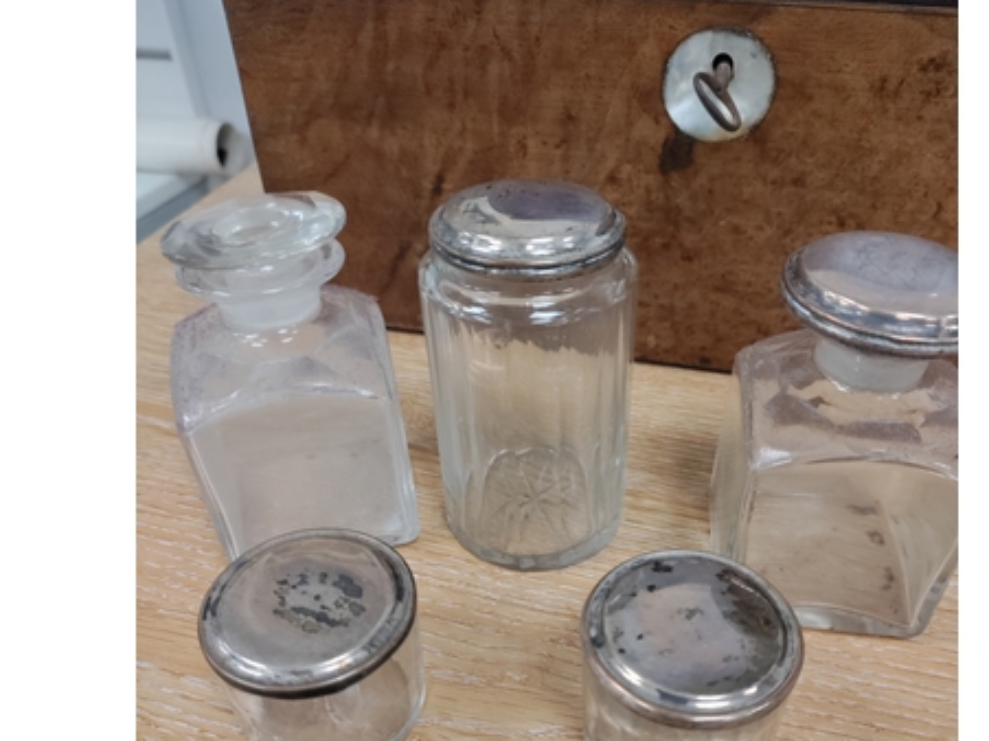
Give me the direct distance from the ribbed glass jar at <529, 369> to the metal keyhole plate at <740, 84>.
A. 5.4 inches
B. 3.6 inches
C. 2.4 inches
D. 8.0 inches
B.
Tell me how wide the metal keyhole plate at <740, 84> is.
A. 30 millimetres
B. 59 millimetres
A.
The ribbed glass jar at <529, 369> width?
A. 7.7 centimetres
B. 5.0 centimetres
B.
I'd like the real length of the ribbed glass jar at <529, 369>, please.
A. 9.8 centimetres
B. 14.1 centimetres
A.
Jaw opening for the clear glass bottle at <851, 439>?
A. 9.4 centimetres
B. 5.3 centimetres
B.
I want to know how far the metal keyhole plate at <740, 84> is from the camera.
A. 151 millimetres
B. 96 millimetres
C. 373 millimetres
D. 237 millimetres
C.
